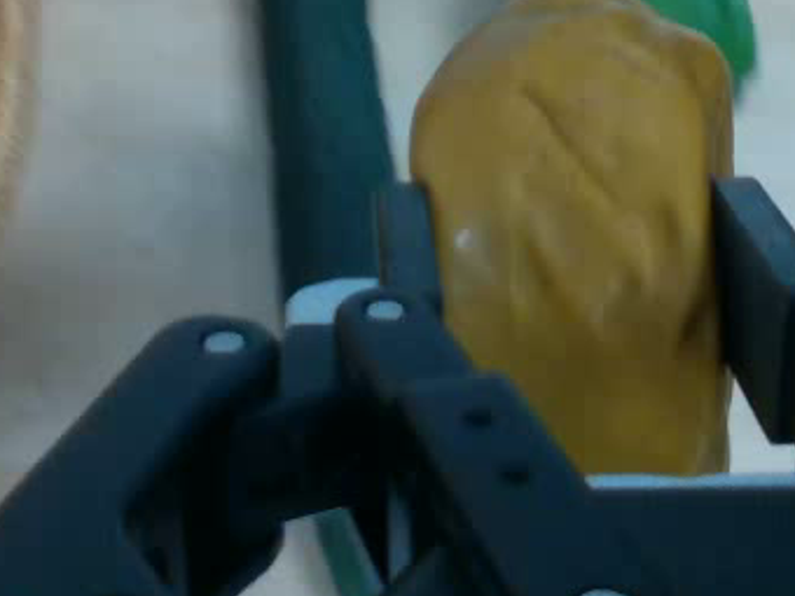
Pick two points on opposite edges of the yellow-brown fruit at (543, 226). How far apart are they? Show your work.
True size: about 3.7 cm
Edge pixels: (433, 226), (709, 226)
Apparent size = 709 - 433 = 276 px
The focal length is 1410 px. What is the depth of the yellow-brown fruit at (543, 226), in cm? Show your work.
Distance = focal length * true size / apparent size = 1410 * 3.7 / 276 = 18.9 cm
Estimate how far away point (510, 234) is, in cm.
18.7
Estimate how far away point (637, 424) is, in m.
0.18
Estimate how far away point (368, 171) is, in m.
0.40
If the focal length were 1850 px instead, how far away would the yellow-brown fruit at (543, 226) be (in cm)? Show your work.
Distance = focal length * true size / apparent size = 1850 * 3.7 / 276 = 24.8 cm
